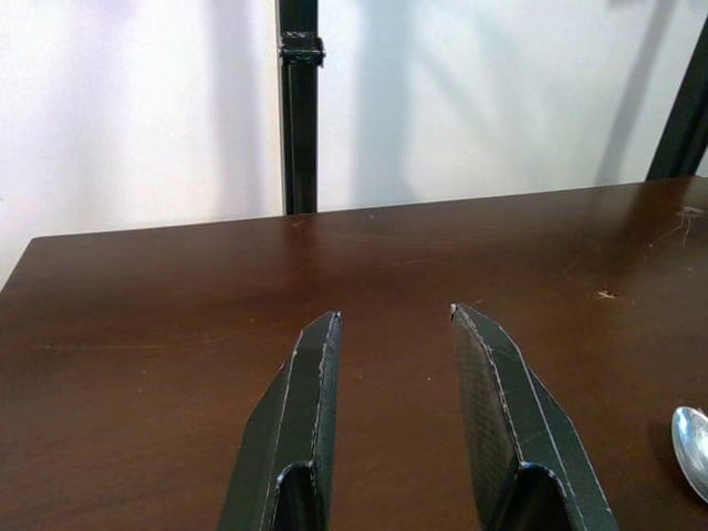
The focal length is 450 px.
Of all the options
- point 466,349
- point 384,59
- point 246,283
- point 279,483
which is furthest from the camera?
point 384,59

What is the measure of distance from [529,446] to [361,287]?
38.5 cm

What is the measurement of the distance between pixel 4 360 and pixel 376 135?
0.72 metres

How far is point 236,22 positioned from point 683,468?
2.513 ft

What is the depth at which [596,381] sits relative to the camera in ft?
1.14

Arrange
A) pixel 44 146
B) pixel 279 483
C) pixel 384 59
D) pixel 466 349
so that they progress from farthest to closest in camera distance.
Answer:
pixel 384 59, pixel 44 146, pixel 466 349, pixel 279 483

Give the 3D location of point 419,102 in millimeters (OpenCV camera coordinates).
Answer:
(120, -321, 893)

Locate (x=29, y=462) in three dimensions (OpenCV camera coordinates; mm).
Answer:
(-195, 117, 265)

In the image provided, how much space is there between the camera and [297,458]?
6.6 cm

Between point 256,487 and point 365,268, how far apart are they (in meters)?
0.42

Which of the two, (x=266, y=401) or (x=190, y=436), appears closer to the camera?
(x=266, y=401)

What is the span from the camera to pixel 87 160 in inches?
28.75

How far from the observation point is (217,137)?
30.69 inches

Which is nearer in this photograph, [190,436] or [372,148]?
[190,436]

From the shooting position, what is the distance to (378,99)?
0.86 metres

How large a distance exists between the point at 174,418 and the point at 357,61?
708 millimetres

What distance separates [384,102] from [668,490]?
29.91 inches

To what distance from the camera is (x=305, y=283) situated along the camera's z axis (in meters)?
0.45

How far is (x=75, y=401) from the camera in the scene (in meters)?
0.31

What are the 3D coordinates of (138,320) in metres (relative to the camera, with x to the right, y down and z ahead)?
(-0.190, 0.048, 0.389)

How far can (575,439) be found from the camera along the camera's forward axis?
68 millimetres

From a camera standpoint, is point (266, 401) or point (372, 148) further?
point (372, 148)

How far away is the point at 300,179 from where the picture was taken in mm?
717
